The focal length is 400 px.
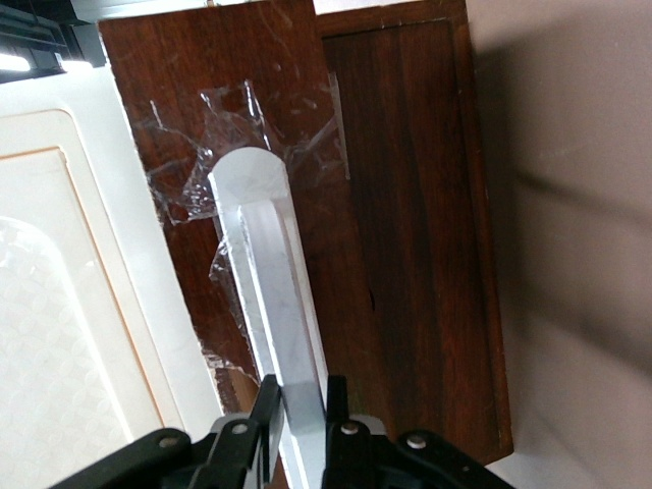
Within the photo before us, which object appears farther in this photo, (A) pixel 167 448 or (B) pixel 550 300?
(B) pixel 550 300

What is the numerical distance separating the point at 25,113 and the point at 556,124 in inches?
10.99

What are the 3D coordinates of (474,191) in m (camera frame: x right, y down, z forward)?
(0.101, -0.041, 0.273)

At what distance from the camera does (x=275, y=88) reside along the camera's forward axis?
0.155 meters

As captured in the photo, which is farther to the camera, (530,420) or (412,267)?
(530,420)

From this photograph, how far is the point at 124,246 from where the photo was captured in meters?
0.237

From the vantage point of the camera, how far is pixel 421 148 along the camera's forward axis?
25.5 cm

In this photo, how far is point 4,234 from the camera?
22.0 cm

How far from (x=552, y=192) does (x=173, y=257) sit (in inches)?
7.86

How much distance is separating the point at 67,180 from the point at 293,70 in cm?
15.3

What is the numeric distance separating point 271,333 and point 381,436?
0.051 meters

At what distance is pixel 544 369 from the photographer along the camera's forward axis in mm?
270

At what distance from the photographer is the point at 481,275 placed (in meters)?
0.294

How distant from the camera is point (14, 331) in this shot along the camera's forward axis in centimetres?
23.4

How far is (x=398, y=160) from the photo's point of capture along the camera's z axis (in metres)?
0.253

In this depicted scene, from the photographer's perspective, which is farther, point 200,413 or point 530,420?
point 530,420

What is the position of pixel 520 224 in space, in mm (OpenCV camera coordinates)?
(123, -16, 253)

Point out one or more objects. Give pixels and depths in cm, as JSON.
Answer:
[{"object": "white bar handle", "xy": [267, 275], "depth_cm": 14.0}]
